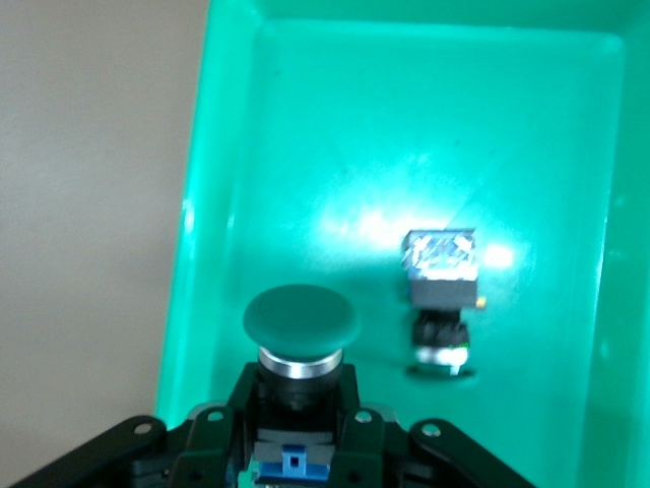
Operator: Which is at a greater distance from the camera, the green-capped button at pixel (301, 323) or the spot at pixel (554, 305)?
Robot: the spot at pixel (554, 305)
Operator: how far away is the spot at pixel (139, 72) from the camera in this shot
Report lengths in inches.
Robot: 10.0 inches
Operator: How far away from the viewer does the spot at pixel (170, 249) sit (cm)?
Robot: 24.6 centimeters
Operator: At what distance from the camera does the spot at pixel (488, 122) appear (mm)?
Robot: 223 millimeters
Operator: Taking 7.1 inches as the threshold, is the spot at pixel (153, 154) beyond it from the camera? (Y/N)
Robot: Y
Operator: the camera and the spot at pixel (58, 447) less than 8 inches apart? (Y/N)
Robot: N
